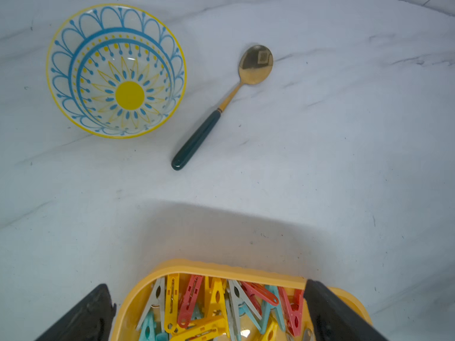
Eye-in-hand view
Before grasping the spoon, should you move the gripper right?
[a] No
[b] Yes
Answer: [b] Yes
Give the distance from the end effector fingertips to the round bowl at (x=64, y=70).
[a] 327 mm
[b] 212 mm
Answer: [b] 212 mm
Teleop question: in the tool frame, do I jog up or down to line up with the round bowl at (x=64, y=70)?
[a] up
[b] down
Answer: [a] up
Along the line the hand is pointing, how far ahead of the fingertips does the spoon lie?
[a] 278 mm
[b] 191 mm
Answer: [b] 191 mm
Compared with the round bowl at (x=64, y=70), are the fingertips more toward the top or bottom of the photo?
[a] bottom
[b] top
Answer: [a] bottom
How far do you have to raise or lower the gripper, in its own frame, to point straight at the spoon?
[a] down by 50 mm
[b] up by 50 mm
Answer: [b] up by 50 mm
